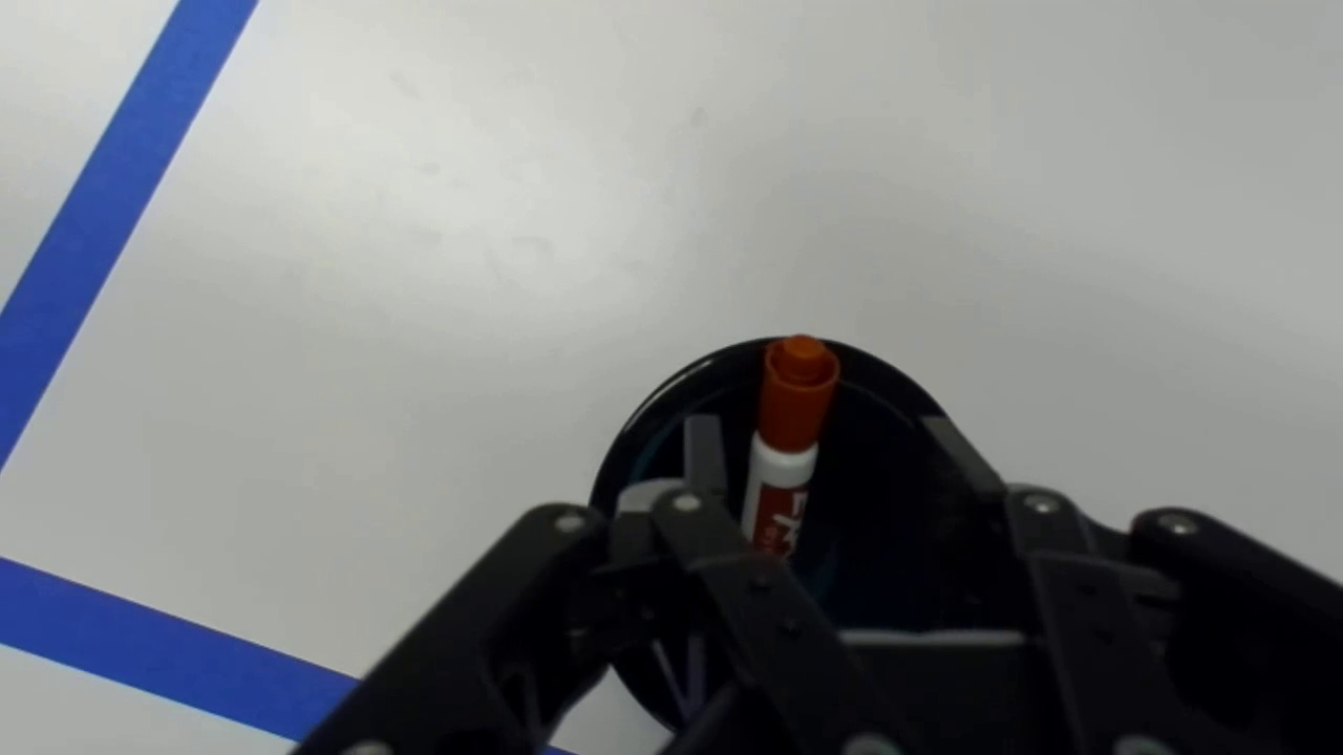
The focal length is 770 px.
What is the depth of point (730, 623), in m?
0.090
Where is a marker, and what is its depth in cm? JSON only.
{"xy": [800, 360], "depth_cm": 17.5}
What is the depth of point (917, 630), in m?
0.210
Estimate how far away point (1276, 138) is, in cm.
32.7
